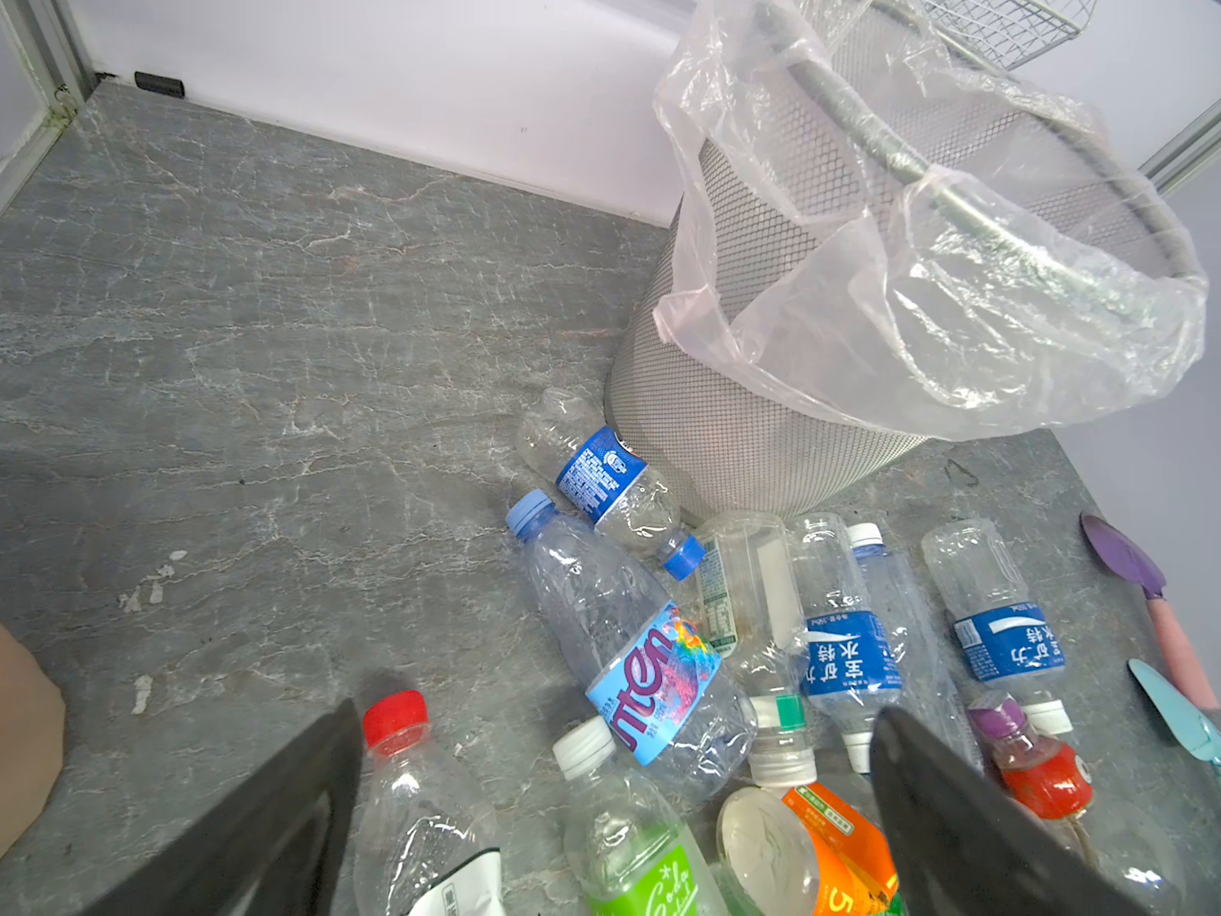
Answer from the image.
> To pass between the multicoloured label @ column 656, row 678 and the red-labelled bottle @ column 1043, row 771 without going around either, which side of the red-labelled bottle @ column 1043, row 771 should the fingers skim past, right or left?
Left.
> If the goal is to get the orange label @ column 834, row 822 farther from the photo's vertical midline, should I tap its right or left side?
Left.
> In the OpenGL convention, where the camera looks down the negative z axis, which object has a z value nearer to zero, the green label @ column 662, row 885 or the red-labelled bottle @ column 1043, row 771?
The green label.
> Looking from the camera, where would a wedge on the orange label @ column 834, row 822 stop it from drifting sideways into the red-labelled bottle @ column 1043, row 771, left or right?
Right.
